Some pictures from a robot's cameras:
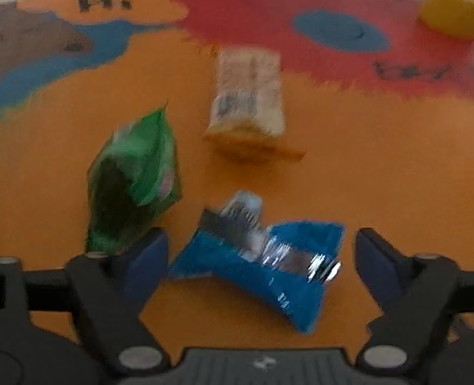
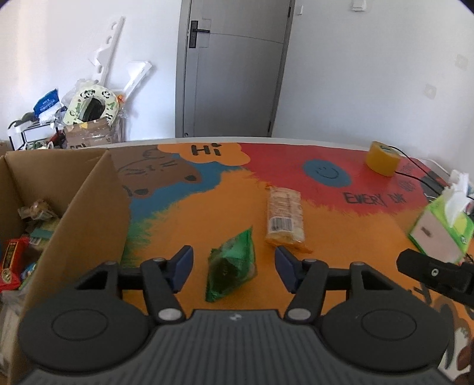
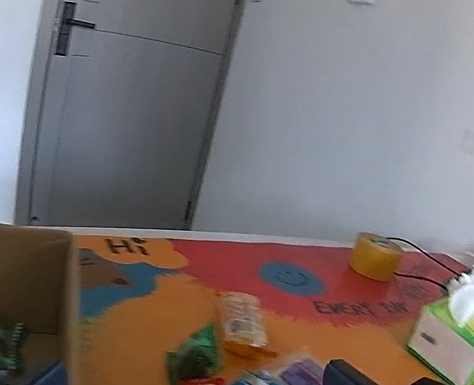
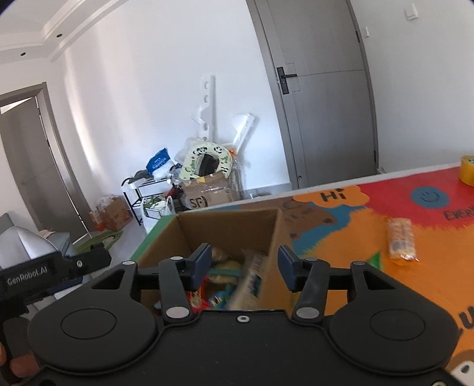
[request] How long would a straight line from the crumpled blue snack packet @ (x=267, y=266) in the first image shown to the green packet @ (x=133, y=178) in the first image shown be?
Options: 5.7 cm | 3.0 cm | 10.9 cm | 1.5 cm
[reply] 5.7 cm
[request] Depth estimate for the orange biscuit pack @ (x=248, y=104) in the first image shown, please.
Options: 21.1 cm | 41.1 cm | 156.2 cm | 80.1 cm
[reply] 21.1 cm
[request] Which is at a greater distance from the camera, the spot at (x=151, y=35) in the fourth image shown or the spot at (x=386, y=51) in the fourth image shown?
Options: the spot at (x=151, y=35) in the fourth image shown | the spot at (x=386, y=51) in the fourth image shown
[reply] the spot at (x=151, y=35) in the fourth image shown
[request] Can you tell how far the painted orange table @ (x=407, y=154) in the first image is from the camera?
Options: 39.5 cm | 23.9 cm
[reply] 23.9 cm
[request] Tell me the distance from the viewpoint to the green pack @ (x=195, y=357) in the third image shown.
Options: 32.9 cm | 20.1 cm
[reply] 32.9 cm
